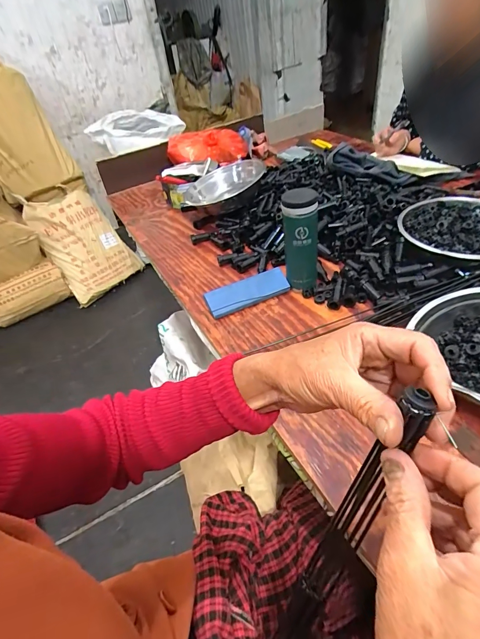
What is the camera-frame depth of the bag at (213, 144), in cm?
120.2
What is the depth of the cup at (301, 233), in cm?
62.8
